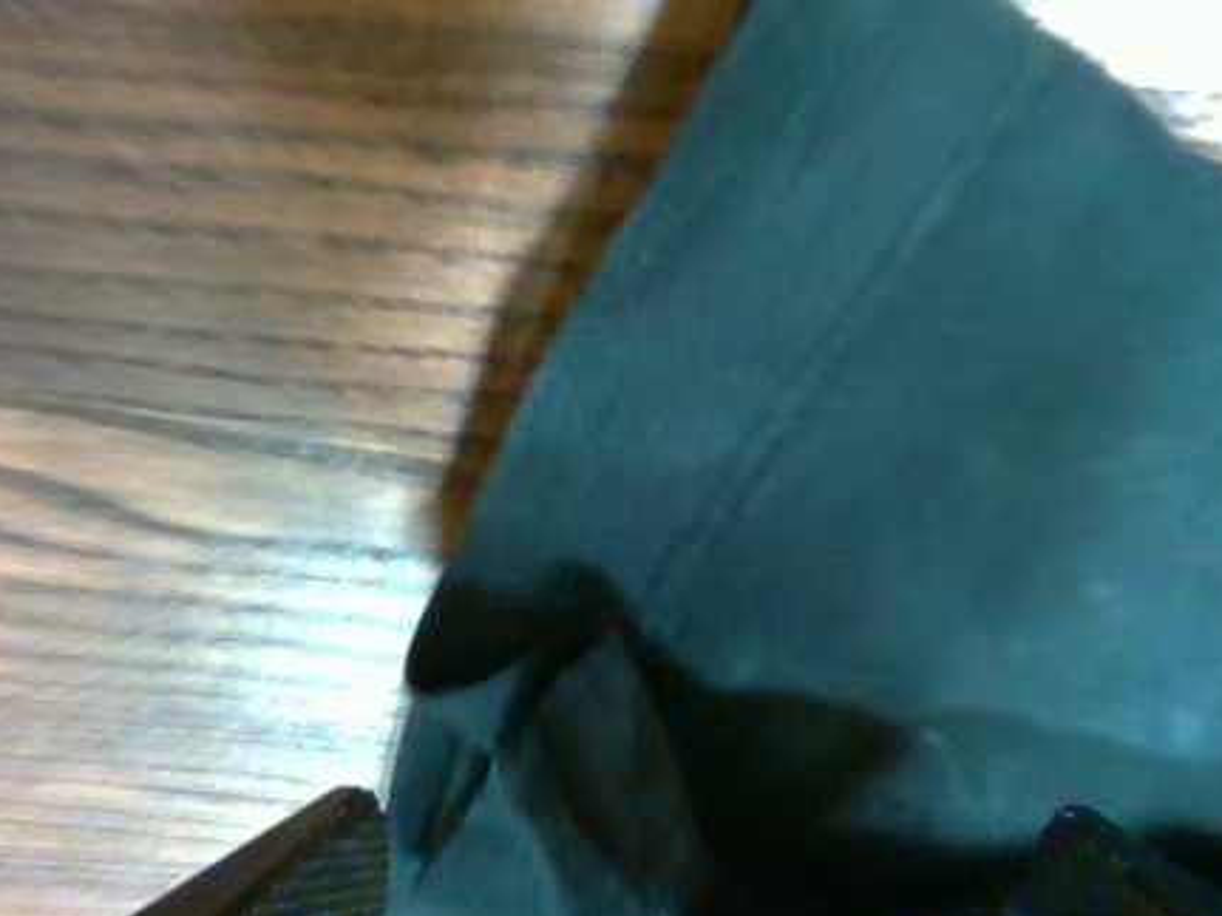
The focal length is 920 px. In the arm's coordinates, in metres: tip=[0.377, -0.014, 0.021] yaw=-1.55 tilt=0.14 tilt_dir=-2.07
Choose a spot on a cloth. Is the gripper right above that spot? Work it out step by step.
Cloth: at (1033, 500)
Spot straight below the gripper: (680, 639)
Offset right in the picture ≈ 0.045 m
Offset up in the picture ≈ 0.019 m
Picture right, in the arm's axes = (cos(yaw), sin(yaw)) = (cos(-1.55), sin(-1.55)) = (0.021, -1.000)
Picture up, in the arm's axes = (-sin(yaw), cos(yaw)) = (1.000, 0.021)
Move = offset right × picture right + offset up × picture up = 0.045 × (0.021, -1.000) + 0.019 × (1.000, 0.021) = (0.020, -0.045) m
Goal = tip + move = (0.377, -0.014) + (0.020, -0.045) = (0.397, -0.059) m
Length of the move = √(0.020² + (-0.045)²) = 0.049 m
Lined up (within 0.02 m)? 0.049 ≥ 0.02, so no
